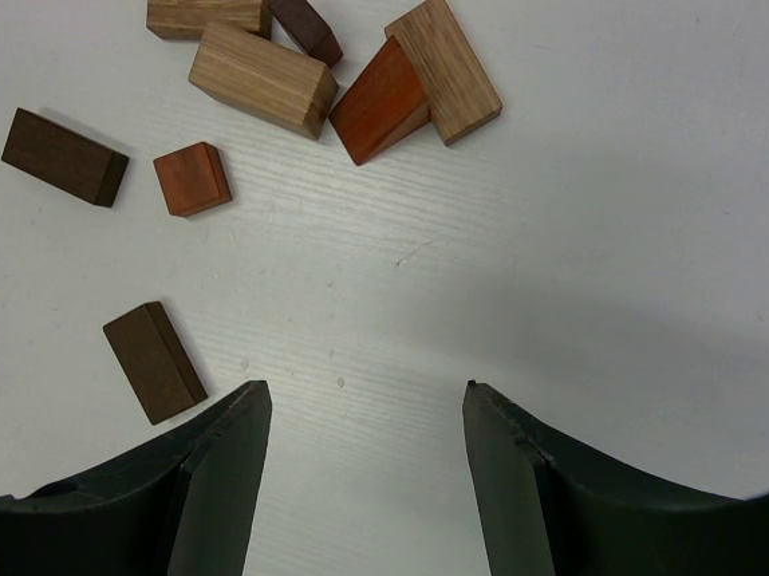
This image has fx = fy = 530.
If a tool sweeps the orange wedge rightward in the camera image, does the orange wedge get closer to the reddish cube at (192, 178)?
no

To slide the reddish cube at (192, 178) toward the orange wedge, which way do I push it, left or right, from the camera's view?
right

